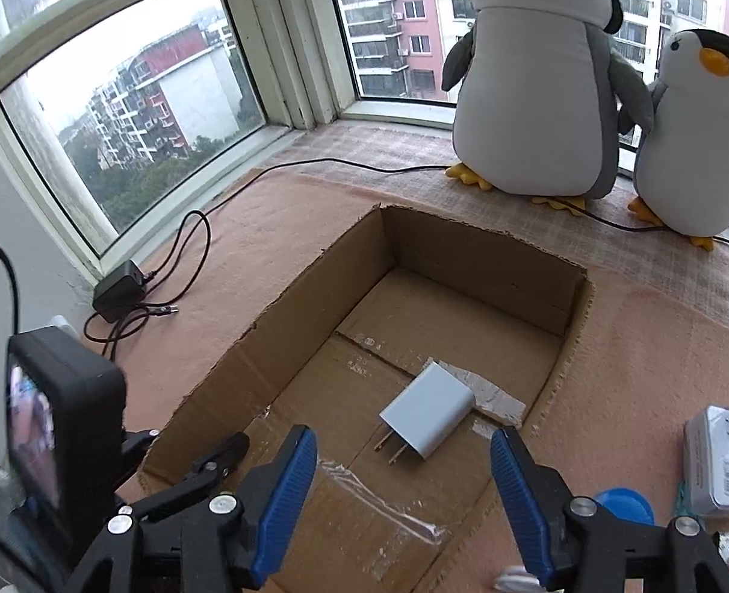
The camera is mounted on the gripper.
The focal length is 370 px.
[request] Compare the cardboard box located at (478,275) with the white charger located at (427,417): which one is closer to the camera?
[reply] The white charger.
[request] From the camera's point of view, how much farther is the surface at (542,207) than the pink mat located at (670,341) in cm?
[reply] 12.8 cm.
[request] What's the depth of the blue lid located at (625,505) in this frame in cm?
[reply] 14.5 cm.
[request] Looking at this photo, what's the depth of the surface at (431,56) in cm?
[reply] 45.1 cm.
[request] I'd like the distance from the camera to the surface at (360,261). Measure in cm.
[reply] 28.3 cm.
